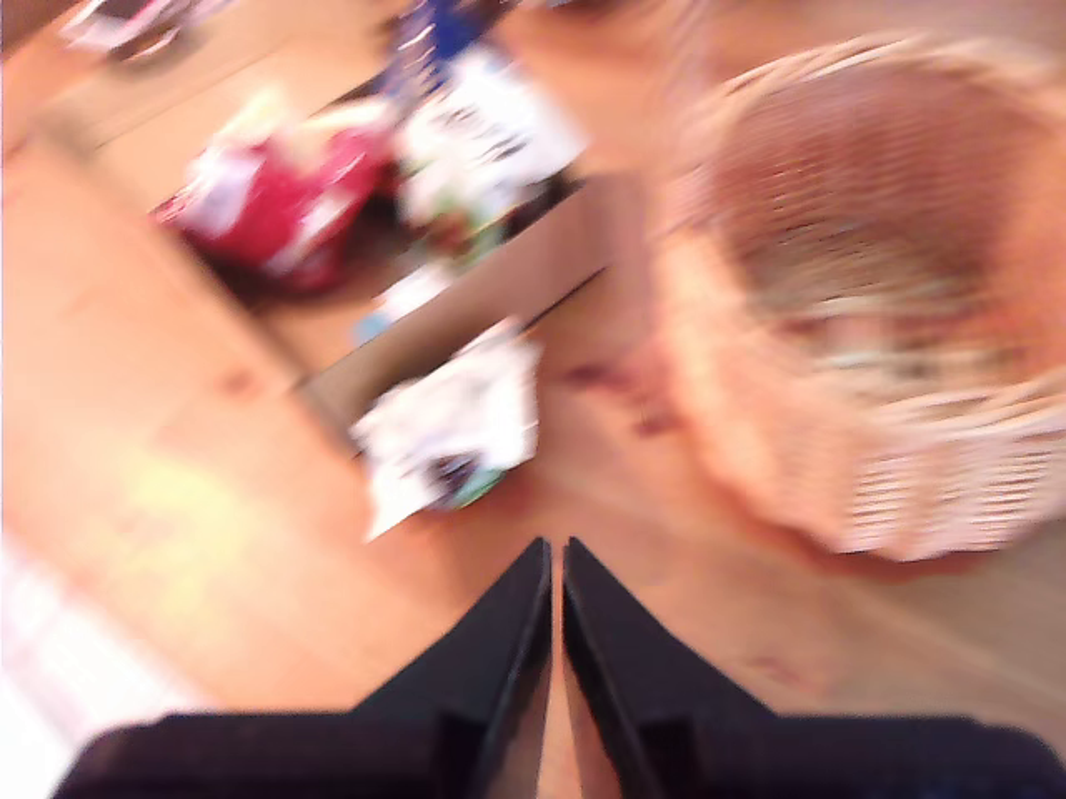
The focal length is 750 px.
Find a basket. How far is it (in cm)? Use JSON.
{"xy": [883, 175], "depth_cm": 38.1}
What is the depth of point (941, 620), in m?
0.305
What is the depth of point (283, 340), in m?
0.467
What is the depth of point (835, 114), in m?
0.354
